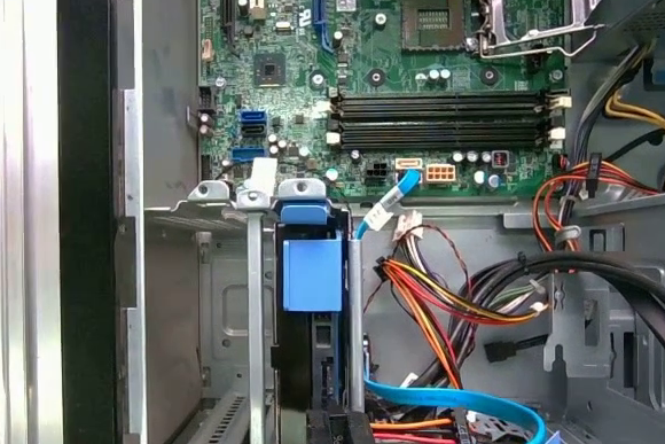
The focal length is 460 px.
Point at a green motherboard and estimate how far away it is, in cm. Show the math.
Pixel: (385, 41)
Endpoints: (200, 87), (564, 87)
Size in the image = 564 - 200 = 364 px
Real size ≈ 24.0 cm
Distance = focal length * real size / size in the image = 460 * 24.0 / 364 = 30.3 cm
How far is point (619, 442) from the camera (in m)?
0.25
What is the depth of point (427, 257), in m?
0.31
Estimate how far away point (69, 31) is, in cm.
15.1
